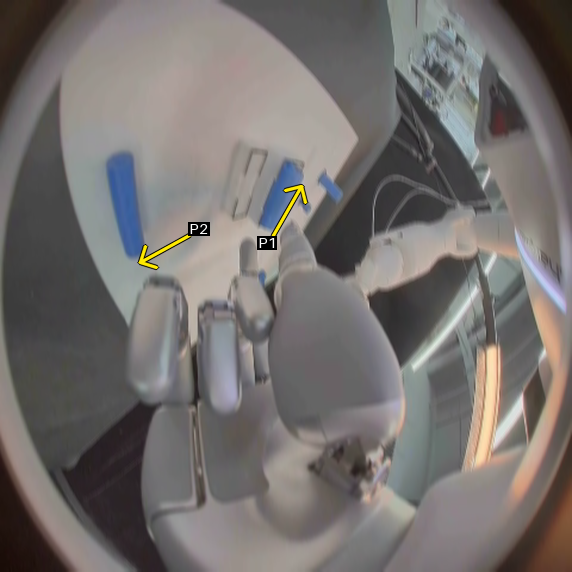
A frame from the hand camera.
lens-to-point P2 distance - 9.8 cm
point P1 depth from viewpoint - 21.9 cm
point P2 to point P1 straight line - 21.1 cm
